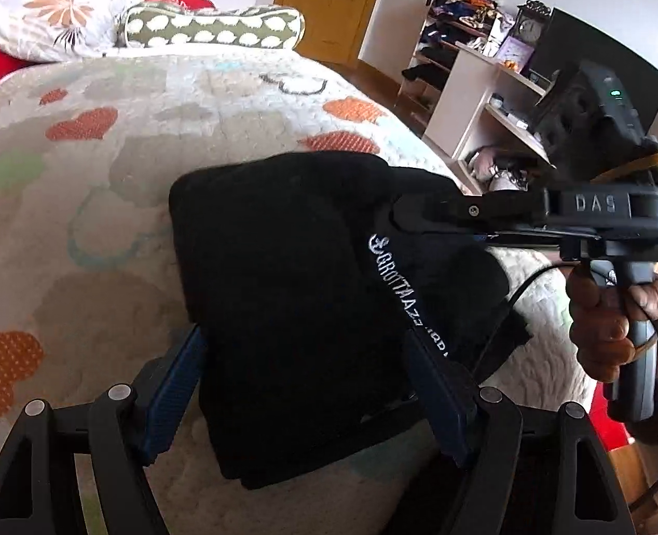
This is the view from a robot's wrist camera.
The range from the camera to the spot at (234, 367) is 118mm.
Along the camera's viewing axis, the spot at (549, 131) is 165mm out.
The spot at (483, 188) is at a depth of 1384mm.
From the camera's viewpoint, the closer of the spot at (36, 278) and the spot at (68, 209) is the spot at (36, 278).
